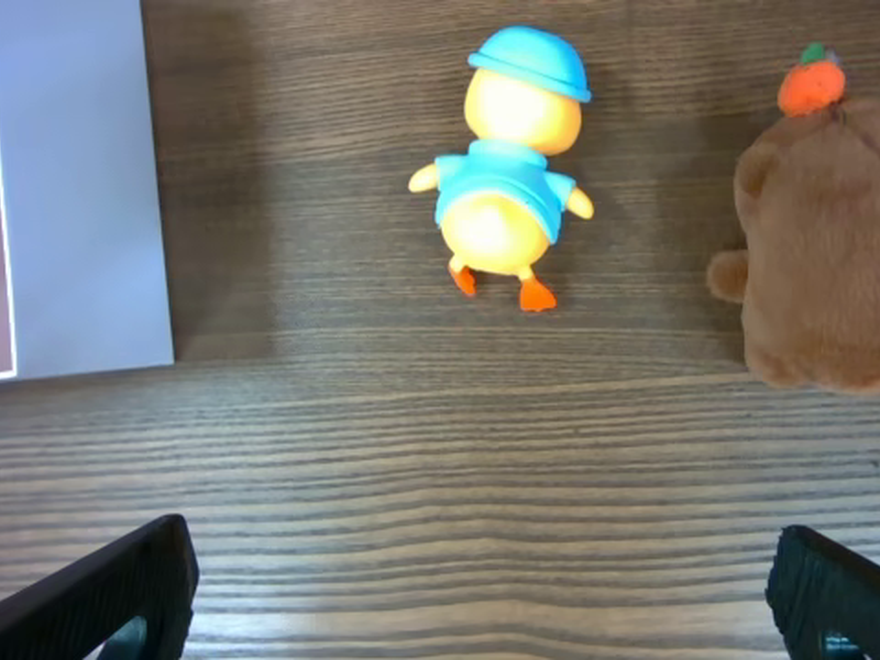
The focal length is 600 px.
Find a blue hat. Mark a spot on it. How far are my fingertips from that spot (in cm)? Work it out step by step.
Where the fingertips would meet: at (492, 546), depth ≈ 9.5 cm
Blue hat: at (525, 54), depth ≈ 23.9 cm
Ahead = object depth - fingertip depth = 23.9 - 9.5 = 14.4 cm
Right of the fingertips ≈ 1.3 cm
Down from the fingertips ≈ -14.5 cm
Straight-line distance = sqrt(ahead^2 + right^2 + down^2) = sqrt(14.4^2 + 1.3^2 + (-14.5)^2) = 20.5 cm
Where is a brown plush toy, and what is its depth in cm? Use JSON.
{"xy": [868, 277], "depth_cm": 19.2}
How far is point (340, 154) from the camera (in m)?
0.291
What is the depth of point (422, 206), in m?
0.287
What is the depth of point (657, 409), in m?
0.277
